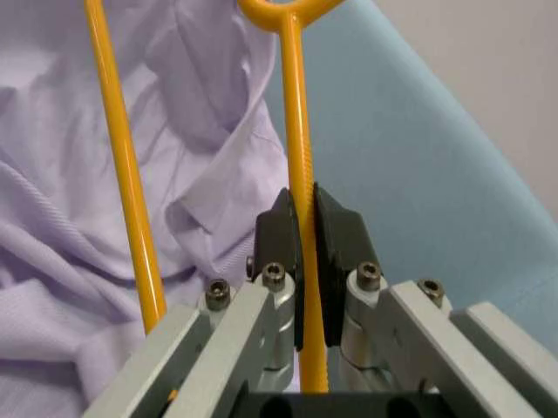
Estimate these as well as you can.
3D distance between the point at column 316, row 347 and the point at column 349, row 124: 510mm
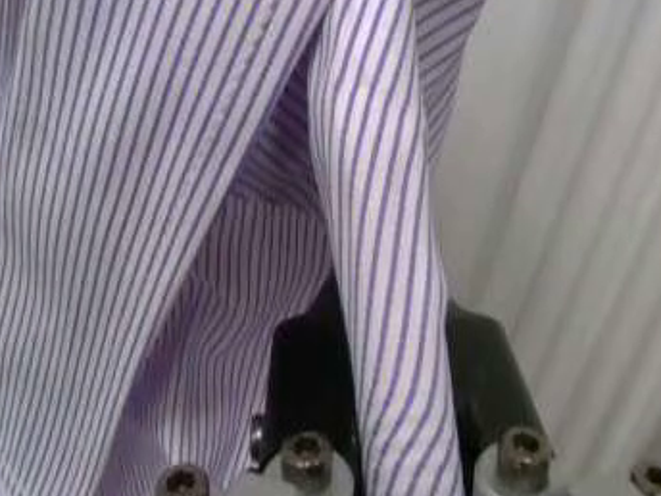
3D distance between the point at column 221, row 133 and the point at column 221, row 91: 6mm
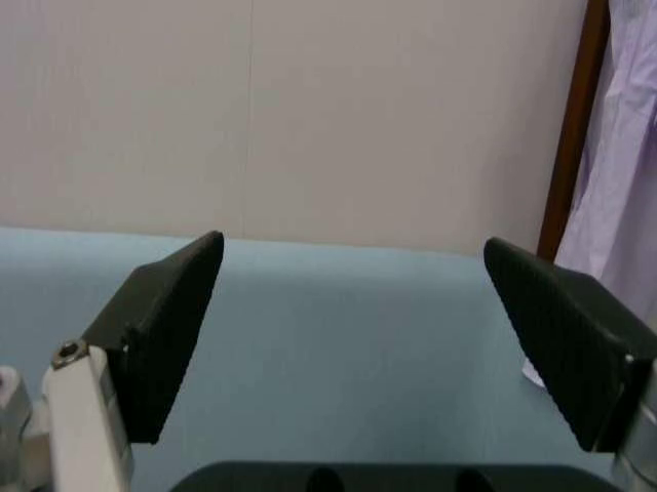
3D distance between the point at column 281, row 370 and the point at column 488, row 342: 476mm
